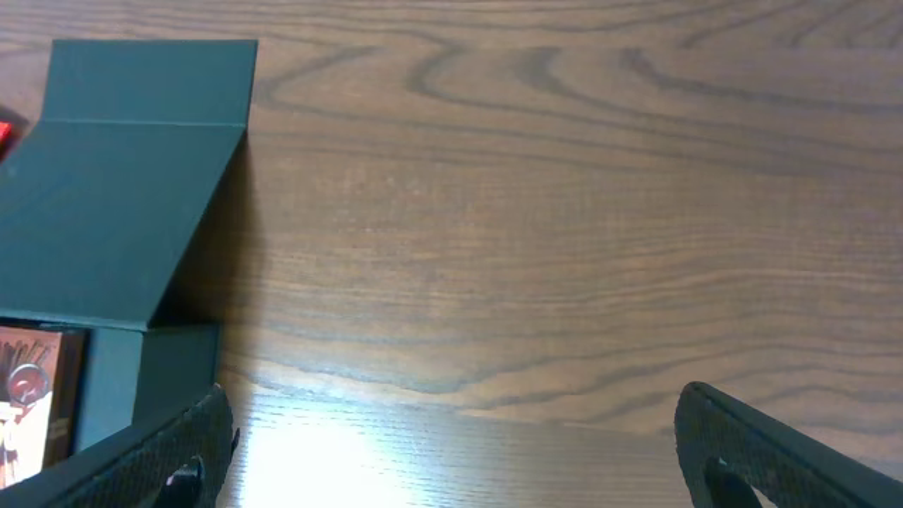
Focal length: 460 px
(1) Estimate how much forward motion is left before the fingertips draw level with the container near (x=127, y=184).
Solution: approx. 276mm
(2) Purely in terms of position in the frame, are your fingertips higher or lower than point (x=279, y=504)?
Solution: higher
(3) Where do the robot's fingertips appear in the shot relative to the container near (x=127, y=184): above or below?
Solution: below
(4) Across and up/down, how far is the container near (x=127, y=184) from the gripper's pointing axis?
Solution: 255mm left / 29mm down
